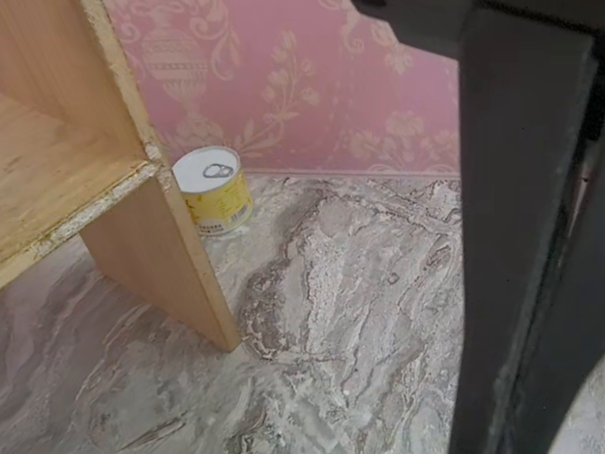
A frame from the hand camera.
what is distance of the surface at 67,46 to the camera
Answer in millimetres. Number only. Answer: 464
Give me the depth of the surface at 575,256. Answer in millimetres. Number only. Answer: 85
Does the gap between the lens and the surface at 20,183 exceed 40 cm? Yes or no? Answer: Yes.
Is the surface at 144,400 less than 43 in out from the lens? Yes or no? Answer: Yes.
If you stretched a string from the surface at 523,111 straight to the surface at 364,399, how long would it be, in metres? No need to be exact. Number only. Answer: 0.50
